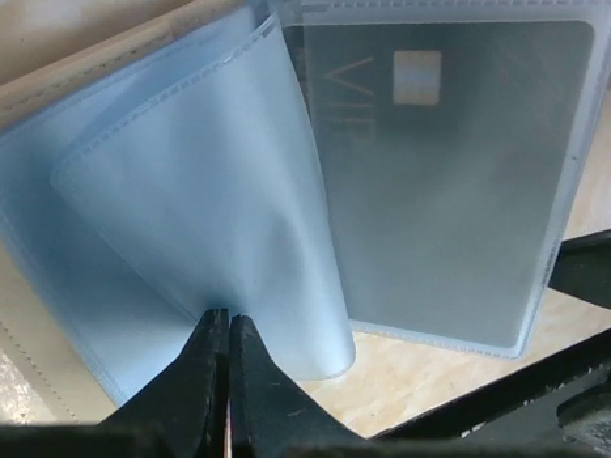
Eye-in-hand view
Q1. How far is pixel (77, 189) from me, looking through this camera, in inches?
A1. approx. 4.3 inches

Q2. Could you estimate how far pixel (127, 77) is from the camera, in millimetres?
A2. approx. 106 millimetres

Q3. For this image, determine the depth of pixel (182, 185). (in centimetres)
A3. approx. 11.9 centimetres

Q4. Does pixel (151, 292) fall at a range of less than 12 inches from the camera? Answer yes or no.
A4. yes

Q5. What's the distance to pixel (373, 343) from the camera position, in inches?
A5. approx. 8.3 inches

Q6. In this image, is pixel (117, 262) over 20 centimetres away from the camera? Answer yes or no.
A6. no

